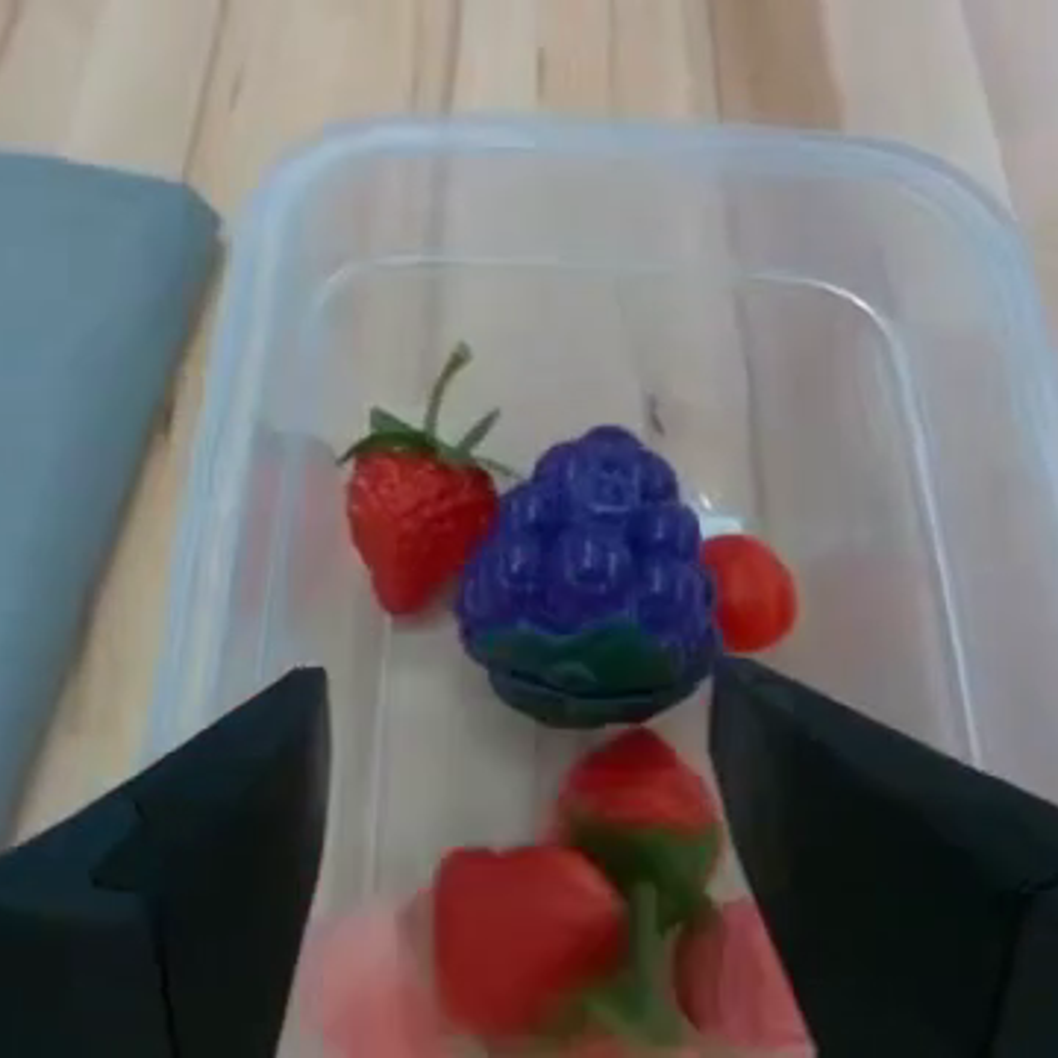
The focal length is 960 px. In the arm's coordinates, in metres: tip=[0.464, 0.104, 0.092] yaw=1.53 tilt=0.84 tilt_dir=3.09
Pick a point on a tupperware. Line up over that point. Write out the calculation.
Tupperware: pixel (1006, 559)
Going straight down, the gripper lands at: (479, 848)
Offset right in the image ≈ 0.124 m
Offset up in the image ≈ 0.063 m
Image right, in the arm's axes = (cos(yaw), sin(yaw)) = (cos(1.53), sin(1.53)) = (0.041, 0.999)
Image up, in the arm's axes = (-sin(yaw), cos(yaw)) = (-0.999, 0.041)
Move = offset right × image right + offset up × image up = 0.124 × (0.041, 0.999) + 0.063 × (-0.999, 0.041) = (-0.058, 0.126) m
Goal = tip + move = (0.464, 0.104) + (-0.058, 0.126) = (0.406, 0.230) m
Distance to move = √((-0.058)² + 0.126²) = 0.139 m
Lined up before the move (within 0.02 m)? 0.139 ≥ 0.02, so no
